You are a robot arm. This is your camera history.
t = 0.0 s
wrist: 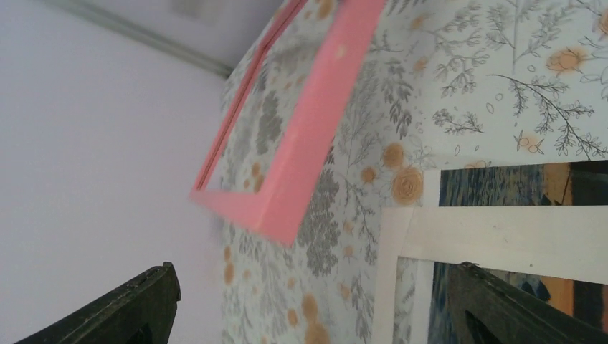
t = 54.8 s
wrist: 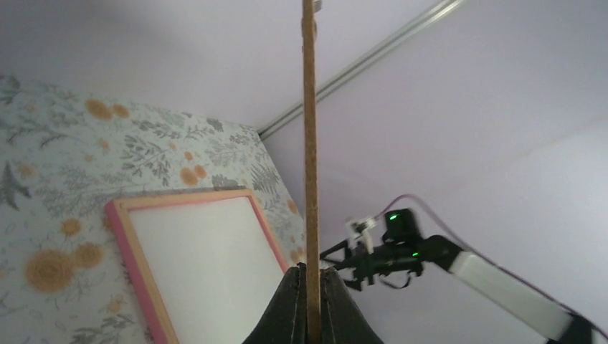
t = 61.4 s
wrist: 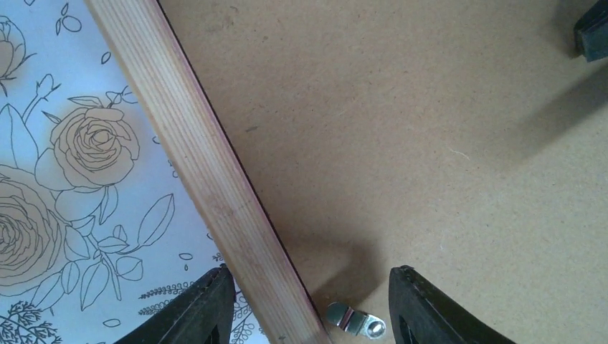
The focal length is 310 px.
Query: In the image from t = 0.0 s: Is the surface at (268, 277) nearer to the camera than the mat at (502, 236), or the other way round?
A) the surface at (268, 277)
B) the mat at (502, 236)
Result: B) the mat at (502, 236)
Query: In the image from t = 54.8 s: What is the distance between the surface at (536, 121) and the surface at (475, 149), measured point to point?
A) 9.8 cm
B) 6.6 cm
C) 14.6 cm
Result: C) 14.6 cm
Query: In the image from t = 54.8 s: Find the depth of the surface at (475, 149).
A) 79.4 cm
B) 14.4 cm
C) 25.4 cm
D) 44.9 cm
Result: A) 79.4 cm
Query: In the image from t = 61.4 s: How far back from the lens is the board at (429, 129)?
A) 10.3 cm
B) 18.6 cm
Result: A) 10.3 cm
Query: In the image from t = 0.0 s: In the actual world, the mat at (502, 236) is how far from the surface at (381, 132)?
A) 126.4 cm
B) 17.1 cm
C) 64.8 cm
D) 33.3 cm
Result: B) 17.1 cm
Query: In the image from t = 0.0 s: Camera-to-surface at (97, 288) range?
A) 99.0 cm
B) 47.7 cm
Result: B) 47.7 cm
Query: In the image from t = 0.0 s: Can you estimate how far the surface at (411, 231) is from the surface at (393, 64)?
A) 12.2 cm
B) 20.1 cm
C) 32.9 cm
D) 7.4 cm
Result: B) 20.1 cm
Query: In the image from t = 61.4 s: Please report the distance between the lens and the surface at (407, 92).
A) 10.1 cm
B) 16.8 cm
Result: A) 10.1 cm
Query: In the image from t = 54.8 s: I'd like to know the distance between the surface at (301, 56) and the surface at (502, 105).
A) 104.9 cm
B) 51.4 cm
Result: B) 51.4 cm
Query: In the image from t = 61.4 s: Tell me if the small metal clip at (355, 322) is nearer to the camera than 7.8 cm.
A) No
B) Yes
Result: A) No
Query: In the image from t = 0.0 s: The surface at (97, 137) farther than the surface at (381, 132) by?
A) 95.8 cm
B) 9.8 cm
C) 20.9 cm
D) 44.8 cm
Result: C) 20.9 cm
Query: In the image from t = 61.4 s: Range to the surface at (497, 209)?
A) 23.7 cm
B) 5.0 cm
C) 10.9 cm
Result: C) 10.9 cm
